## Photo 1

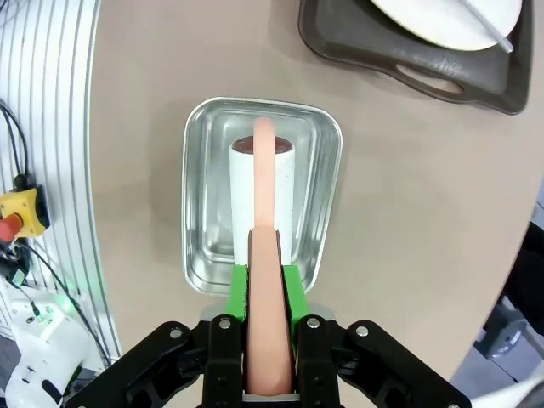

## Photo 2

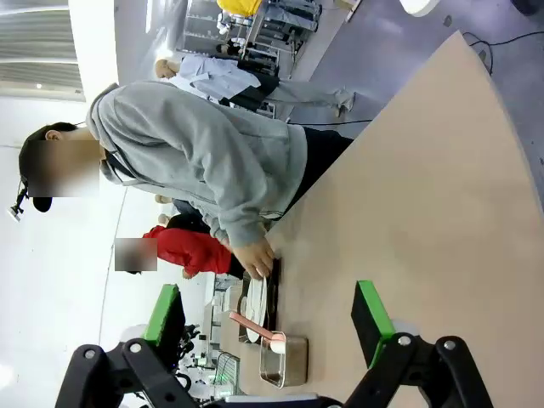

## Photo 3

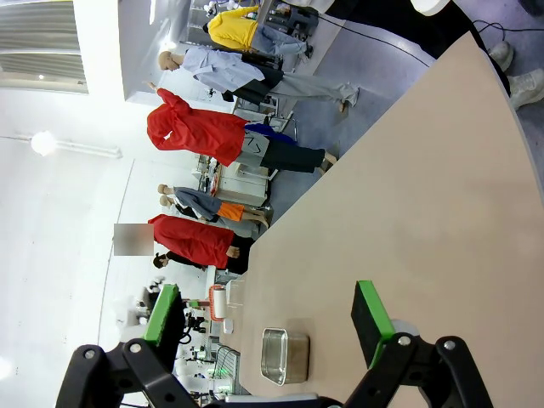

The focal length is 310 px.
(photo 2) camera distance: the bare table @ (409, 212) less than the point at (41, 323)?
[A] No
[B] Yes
B
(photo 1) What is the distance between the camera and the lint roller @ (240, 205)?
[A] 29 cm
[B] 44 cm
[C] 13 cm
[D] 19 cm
D
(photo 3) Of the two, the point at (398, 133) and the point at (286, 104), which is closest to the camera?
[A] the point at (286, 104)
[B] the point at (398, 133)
B
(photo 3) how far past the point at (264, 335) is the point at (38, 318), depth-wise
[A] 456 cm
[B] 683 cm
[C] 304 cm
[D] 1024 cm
C
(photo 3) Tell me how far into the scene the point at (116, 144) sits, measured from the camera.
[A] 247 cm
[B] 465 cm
B
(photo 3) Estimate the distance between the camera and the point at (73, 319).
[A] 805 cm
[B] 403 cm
B
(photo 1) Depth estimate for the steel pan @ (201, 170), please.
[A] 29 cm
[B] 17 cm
A
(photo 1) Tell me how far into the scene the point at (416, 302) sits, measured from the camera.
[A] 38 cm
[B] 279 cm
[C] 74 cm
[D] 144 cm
A
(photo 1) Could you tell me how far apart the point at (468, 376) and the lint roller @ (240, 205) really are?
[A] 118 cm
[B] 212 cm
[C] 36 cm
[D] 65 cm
B
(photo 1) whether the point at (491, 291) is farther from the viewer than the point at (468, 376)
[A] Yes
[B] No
B
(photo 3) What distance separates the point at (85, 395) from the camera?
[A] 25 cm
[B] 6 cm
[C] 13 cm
B
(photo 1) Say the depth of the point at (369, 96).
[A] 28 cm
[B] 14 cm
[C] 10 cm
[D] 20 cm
A
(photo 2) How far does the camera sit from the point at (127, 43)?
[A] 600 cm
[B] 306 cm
B
